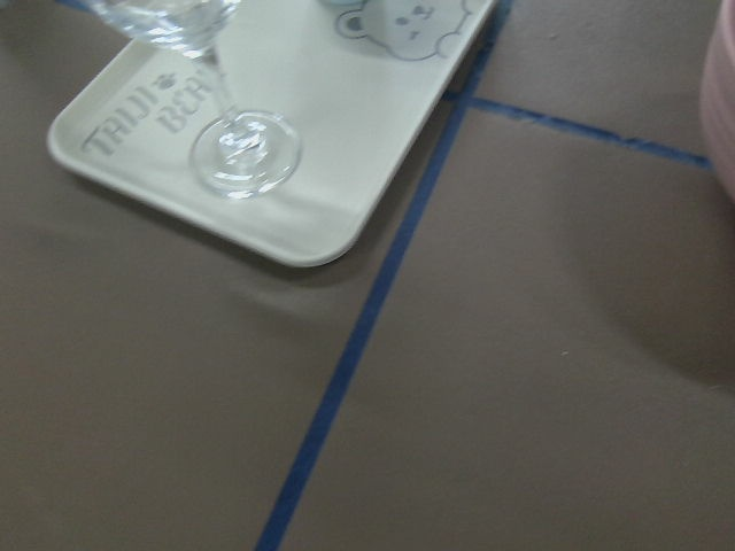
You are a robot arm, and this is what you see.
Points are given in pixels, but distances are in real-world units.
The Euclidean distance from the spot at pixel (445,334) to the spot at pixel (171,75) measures 11 inches.
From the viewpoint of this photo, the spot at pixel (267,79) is 15 inches away.
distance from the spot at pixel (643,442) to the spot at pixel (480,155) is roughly 7 inches
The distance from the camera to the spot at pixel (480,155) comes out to 13 inches.
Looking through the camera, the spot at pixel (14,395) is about 11 inches away.
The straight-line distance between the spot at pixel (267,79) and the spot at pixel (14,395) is 10 inches.
